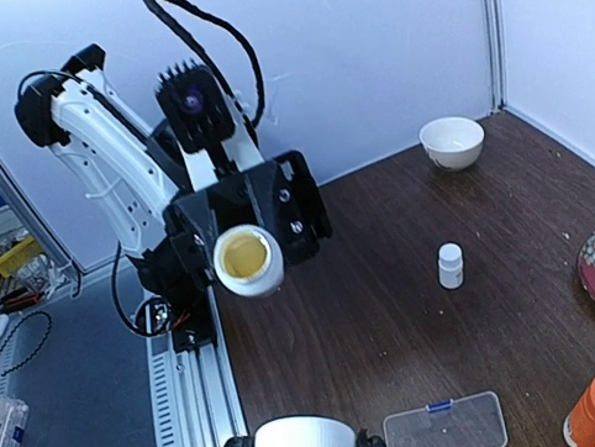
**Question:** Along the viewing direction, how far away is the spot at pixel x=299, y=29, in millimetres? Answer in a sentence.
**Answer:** The camera is 676 mm from the spot at pixel x=299, y=29.

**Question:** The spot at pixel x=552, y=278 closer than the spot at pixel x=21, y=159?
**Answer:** Yes.

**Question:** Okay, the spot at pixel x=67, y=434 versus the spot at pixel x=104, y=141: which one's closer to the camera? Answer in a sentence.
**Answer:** The nearer one is the spot at pixel x=104, y=141.

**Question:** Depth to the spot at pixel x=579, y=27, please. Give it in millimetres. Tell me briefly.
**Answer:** Roughly 550 mm from the viewpoint.

